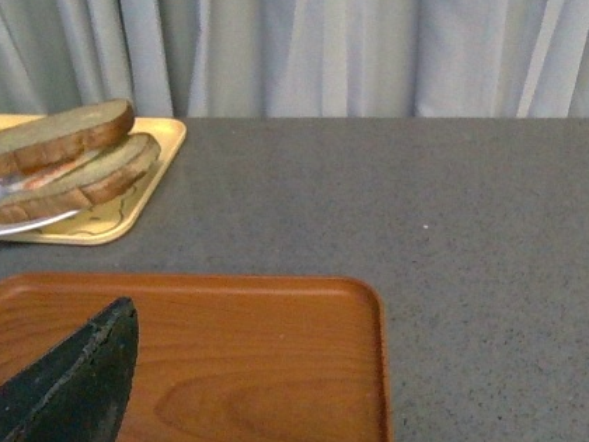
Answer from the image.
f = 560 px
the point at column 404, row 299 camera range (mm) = 431
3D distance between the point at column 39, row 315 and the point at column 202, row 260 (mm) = 129
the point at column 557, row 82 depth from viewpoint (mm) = 617
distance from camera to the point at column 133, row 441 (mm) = 347
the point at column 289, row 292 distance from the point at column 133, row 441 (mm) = 152
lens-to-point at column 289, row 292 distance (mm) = 440
